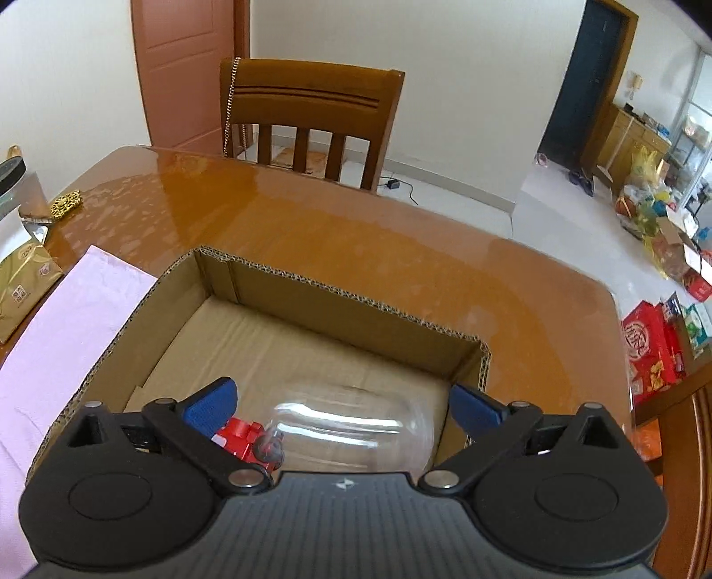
Input: what is distance of the point at x=350, y=229 to the camera
Give it in millimeters.
Output: Maybe 403 mm.
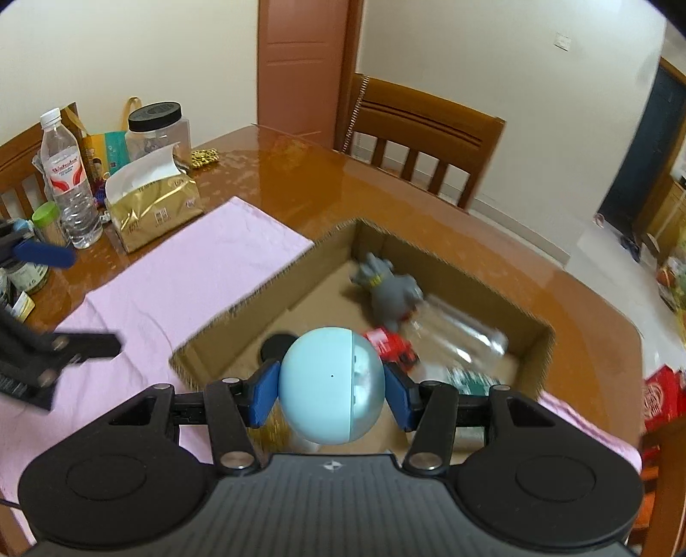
Input: what is distance of the point at x=208, y=246 to the camera
Give it in millimeters.
Output: Maybe 408 mm.
